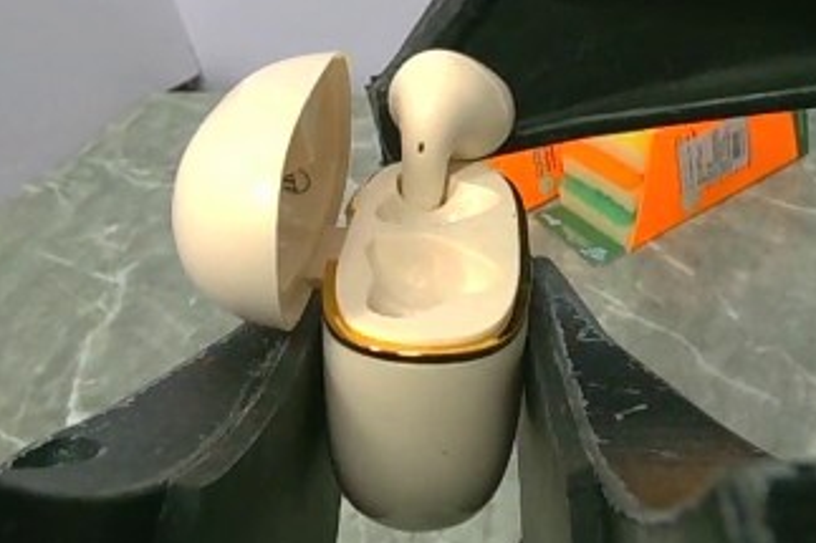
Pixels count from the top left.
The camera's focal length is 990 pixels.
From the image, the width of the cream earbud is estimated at 1.7 centimeters.
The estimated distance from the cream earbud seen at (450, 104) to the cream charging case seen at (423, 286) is 2.9 centimeters.
